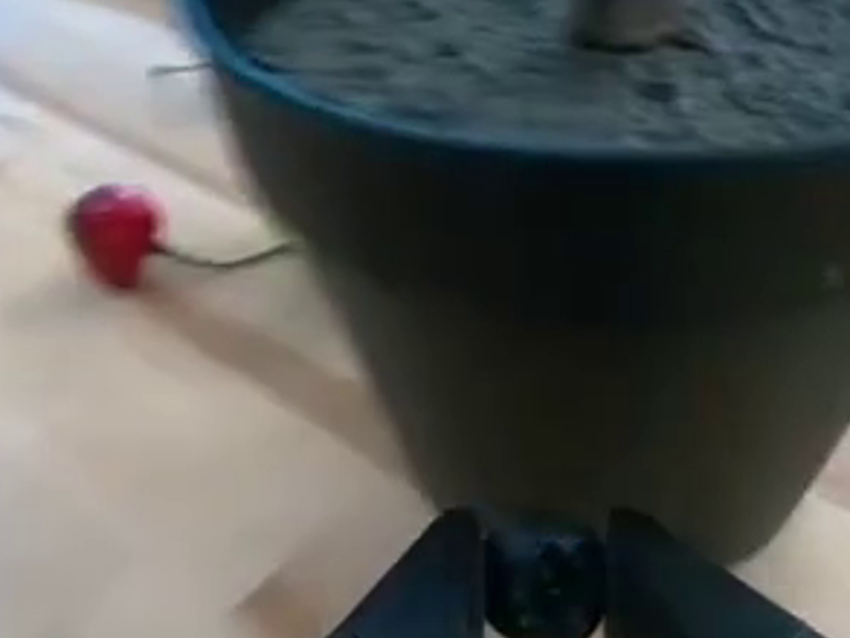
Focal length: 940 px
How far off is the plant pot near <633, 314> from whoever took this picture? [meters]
0.101 m
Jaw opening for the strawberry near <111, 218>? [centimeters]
2.0 cm
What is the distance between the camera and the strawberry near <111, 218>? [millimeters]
230 mm
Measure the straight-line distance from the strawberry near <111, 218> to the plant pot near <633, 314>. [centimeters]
16.9 cm
